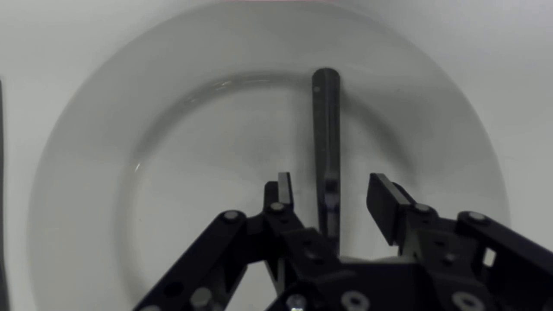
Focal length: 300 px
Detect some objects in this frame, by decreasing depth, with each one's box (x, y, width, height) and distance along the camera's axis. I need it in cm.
- white plate: [28, 2, 481, 309]; 18.0 cm
- dark metal knife: [312, 68, 28, 186]; 16.5 cm

